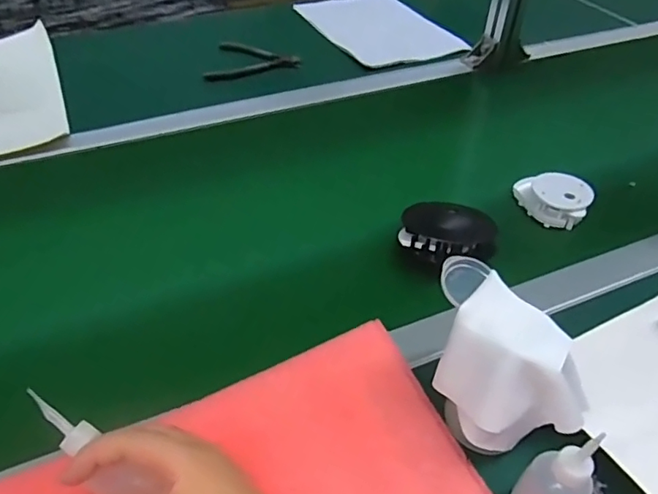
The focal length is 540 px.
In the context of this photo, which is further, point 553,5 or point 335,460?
point 553,5

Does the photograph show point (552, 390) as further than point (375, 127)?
No

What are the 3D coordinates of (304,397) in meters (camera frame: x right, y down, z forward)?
(-0.019, 0.117, 0.420)

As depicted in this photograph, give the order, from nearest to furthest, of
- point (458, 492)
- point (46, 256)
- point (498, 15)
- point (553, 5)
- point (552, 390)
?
point (552, 390) < point (458, 492) < point (46, 256) < point (498, 15) < point (553, 5)

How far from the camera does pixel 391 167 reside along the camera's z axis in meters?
0.89

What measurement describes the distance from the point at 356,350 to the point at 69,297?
463 millimetres

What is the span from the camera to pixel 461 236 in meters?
0.53

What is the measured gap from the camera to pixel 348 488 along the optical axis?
1.258 ft

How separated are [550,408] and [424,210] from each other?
25.3 cm

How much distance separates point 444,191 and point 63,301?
0.61 meters

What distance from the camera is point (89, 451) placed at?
306 mm

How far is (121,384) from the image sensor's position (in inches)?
30.23

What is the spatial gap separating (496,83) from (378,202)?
27.3cm

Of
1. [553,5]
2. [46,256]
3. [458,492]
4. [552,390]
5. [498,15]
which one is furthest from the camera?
[553,5]

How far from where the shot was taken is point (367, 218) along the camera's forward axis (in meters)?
0.93

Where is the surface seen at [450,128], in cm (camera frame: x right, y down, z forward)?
(20.0, -19.4, 89.1)

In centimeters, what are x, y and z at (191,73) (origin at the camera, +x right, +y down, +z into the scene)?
(-22.3, -28.1, 87.7)

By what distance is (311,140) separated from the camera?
844mm

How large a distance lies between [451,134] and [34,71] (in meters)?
0.66

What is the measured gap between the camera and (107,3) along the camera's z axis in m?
1.84

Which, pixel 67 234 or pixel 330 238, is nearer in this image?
pixel 67 234

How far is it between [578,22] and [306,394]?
1.02m

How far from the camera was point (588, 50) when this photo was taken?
2.998 ft
